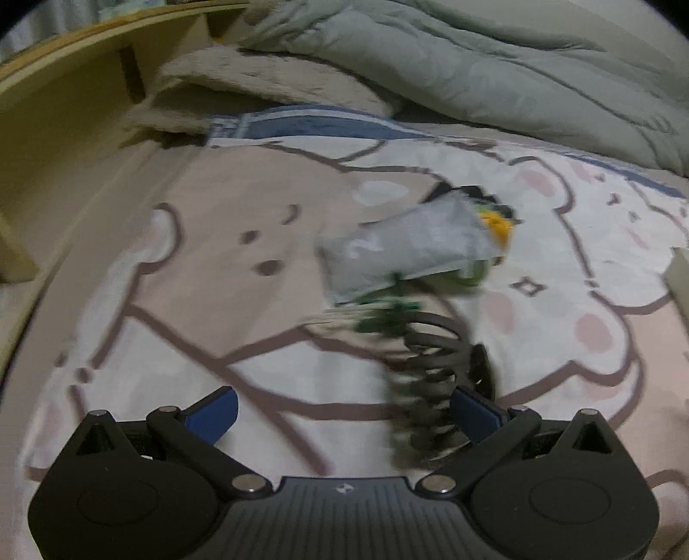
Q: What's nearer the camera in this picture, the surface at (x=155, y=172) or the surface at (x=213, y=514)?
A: the surface at (x=213, y=514)
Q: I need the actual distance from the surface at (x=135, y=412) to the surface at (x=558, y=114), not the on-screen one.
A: around 791 mm
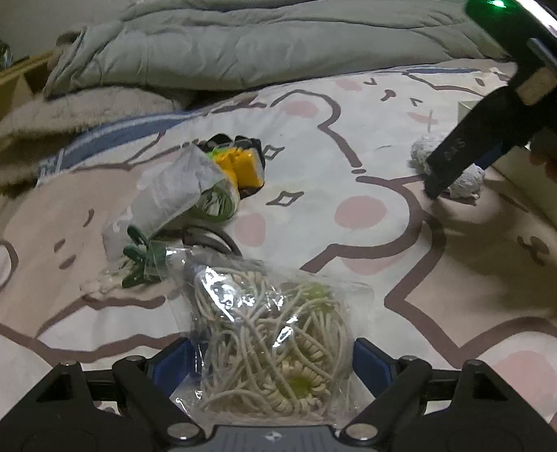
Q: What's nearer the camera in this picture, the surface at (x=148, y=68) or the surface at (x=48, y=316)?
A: the surface at (x=48, y=316)
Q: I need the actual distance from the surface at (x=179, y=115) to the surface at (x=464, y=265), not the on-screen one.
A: around 497 mm
